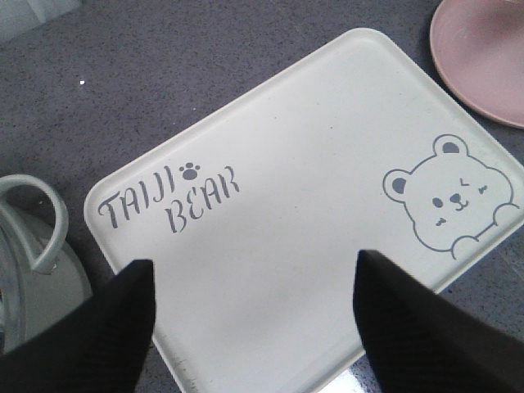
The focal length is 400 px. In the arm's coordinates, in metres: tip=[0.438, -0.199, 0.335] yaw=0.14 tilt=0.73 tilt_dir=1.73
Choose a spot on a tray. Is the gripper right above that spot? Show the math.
Tray: pixel (348, 155)
Spot straight below the gripper: (250, 311)
Gap right in the image ≈ 0.099 m
Gap up in the image ≈ 0.153 m
Image right, in the arm's axes = (cos(yaw), sin(yaw)) = (cos(0.14), sin(0.14)) = (0.990, 0.140)
Image up, in the arm's axes = (-sin(yaw), cos(yaw)) = (-0.140, 0.990)
Move = gap right × image right + gap up × image up = 0.099 × (0.990, 0.140) + 0.153 × (-0.140, 0.990) = (0.077, 0.165) m
New position = tip + move = (0.438, -0.199) + (0.077, 0.165) = (0.515, -0.034) m
Length of the move = √(0.077² + 0.165²) = 0.182 m
Lined up (within 0.02 m)? 0.182 ≥ 0.02, so no
